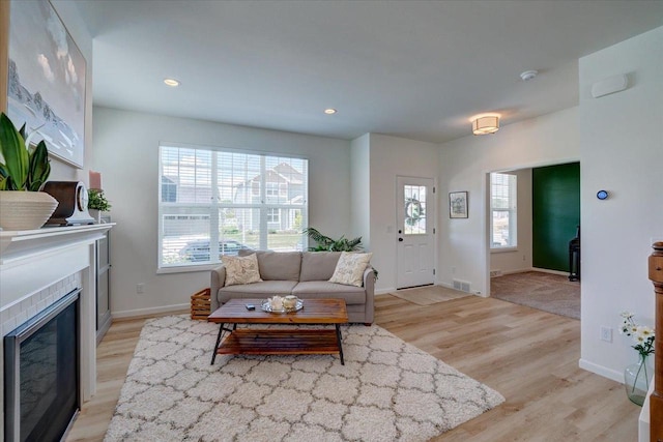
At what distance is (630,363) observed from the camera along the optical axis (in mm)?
2227

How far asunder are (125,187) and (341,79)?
313 centimetres

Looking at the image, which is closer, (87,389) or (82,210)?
(82,210)

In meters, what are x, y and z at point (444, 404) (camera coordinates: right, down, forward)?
(0.79, 1.27, 1.96)

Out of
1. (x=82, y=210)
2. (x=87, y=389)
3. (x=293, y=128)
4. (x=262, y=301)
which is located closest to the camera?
(x=82, y=210)

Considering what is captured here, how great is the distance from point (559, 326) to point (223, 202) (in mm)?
4756

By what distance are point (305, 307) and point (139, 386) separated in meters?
1.40

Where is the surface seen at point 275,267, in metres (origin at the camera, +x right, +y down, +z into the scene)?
(-0.78, 0.64, 3.88)

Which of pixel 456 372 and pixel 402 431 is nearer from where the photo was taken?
pixel 402 431

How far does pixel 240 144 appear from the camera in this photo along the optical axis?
4.41 metres

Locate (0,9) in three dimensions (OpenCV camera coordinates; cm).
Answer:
(-133, -85, 114)

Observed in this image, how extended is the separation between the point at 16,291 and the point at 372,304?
9.66 feet

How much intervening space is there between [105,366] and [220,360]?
0.96 meters

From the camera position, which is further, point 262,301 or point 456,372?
point 262,301

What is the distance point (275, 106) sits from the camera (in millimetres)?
3590

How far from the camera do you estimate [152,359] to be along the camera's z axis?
2.56 m

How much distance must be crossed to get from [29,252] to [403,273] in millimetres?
4757

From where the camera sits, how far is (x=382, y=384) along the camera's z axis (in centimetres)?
219

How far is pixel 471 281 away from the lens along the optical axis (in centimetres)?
479

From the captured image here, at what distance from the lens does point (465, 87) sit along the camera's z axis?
307 centimetres

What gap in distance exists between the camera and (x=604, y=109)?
236 centimetres

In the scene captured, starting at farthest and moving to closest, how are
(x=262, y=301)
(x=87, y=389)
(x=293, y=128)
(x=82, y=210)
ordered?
1. (x=293, y=128)
2. (x=262, y=301)
3. (x=87, y=389)
4. (x=82, y=210)

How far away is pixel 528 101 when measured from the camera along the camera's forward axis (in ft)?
11.2
